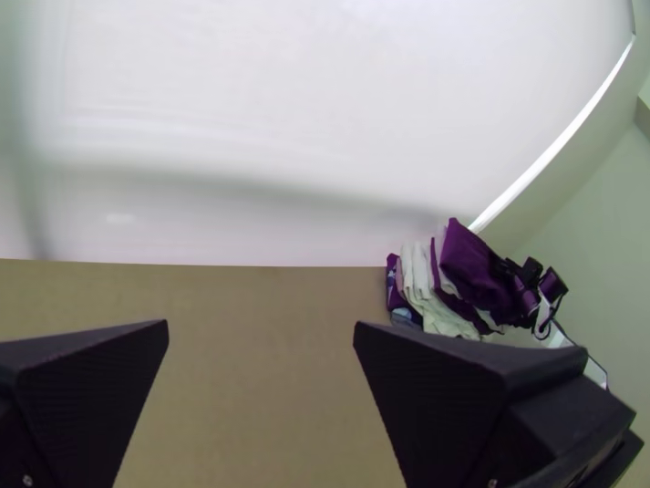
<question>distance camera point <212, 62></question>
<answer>316 mm</answer>
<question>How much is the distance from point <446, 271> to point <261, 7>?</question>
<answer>590 mm</answer>
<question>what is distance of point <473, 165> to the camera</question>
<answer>756 mm</answer>
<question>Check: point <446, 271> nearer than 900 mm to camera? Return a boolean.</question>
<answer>true</answer>
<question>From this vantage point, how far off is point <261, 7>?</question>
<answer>284 mm</answer>
